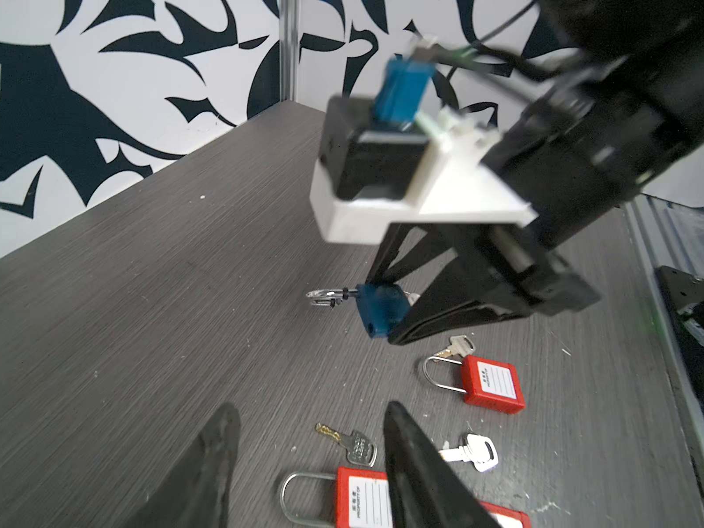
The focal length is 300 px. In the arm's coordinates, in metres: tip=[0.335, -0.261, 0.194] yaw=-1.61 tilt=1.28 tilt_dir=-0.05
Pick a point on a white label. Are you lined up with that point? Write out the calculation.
White label: pixel (364, 500)
Where the gripper would land if it went straight down: (298, 514)
Offset right in the image ≈ 0.047 m
Offset up in the image ≈ 0.005 m
Image right, in the arm's axes = (cos(yaw), sin(yaw)) = (cos(-1.61), sin(-1.61)) = (-0.039, -0.999)
Image up, in the arm's axes = (-sin(yaw), cos(yaw)) = (0.999, -0.039)
Move = offset right × image right + offset up × image up = 0.047 × (-0.039, -0.999) + 0.005 × (0.999, -0.039) = (0.003, -0.047) m
Target = tip + move = (0.335, -0.261) + (0.003, -0.047) = (0.338, -0.308) m
Length of the move = √(0.003² + (-0.047)²) = 0.047 m
Lined up (within 0.02 m)? 0.047 ≥ 0.02, so no
